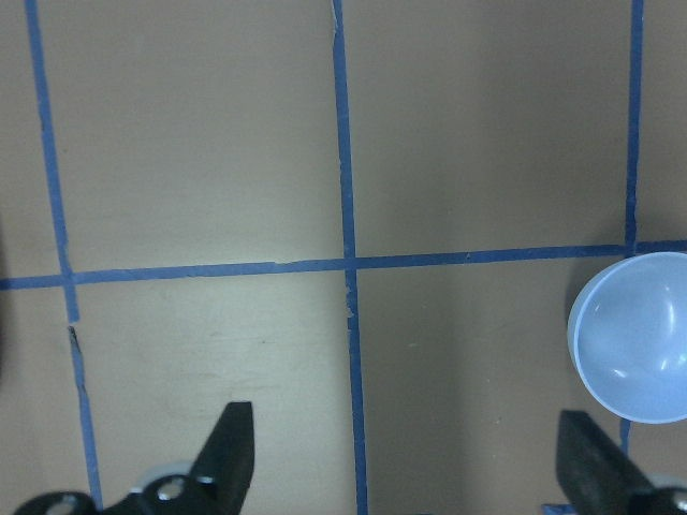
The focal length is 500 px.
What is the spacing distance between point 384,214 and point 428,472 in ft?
0.788

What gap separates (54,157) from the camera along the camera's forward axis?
417mm

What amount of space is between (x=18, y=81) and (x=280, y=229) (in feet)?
0.807

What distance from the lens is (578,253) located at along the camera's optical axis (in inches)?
17.00

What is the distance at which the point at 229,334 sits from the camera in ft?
1.434

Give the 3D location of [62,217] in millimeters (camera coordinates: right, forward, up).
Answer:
(-241, 423, 36)

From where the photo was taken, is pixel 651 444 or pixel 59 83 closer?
pixel 59 83

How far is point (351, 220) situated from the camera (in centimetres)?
42.5

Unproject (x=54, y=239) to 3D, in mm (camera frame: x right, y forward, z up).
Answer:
(-250, 426, 17)

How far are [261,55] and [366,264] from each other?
194 mm

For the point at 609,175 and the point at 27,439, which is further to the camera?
the point at 27,439

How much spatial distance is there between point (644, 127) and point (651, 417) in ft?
0.784

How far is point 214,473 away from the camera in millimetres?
114

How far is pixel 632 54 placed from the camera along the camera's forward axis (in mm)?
409

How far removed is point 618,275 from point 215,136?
360mm

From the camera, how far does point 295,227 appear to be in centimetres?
42.6

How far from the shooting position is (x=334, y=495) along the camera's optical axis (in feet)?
1.503

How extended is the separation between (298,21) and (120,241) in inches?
9.32

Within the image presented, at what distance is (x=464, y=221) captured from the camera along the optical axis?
1.399 feet

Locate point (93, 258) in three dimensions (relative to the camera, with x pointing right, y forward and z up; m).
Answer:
(-0.217, 0.428, 0.001)
